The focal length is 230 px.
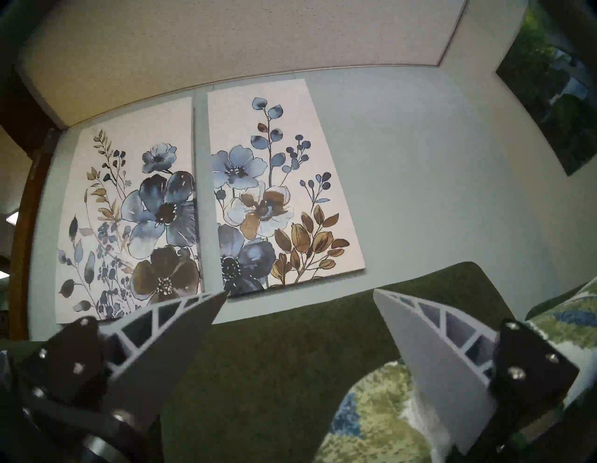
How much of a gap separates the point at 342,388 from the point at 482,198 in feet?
4.186

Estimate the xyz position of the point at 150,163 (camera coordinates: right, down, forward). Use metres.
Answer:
(-0.779, -0.359, 1.124)

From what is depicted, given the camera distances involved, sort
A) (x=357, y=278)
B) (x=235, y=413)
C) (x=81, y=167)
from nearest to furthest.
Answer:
1. (x=235, y=413)
2. (x=357, y=278)
3. (x=81, y=167)

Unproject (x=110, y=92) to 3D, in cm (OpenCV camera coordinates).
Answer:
(-124.1, -92.1, 122.9)

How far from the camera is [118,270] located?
93.0 cm

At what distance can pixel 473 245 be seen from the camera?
104.6cm

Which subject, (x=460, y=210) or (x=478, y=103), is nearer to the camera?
(x=460, y=210)

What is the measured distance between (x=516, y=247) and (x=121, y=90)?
259.1cm

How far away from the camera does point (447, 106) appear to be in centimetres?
139.8

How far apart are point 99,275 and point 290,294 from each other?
0.889m

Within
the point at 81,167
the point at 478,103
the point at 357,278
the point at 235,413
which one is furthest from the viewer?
the point at 478,103

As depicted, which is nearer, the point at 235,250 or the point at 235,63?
the point at 235,250

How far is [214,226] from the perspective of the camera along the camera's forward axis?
1.038 m

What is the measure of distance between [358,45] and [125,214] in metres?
1.774

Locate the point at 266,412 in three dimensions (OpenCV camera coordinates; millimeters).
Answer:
(-64, 382, 429)

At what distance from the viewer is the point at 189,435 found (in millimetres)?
406

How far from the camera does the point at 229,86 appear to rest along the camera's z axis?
4.621ft

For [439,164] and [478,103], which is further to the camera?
[478,103]

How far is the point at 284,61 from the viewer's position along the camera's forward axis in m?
1.406

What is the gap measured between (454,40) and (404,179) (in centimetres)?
134.0

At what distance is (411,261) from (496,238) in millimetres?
549

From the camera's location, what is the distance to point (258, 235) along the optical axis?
3.293ft

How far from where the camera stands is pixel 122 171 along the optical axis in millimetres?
1106
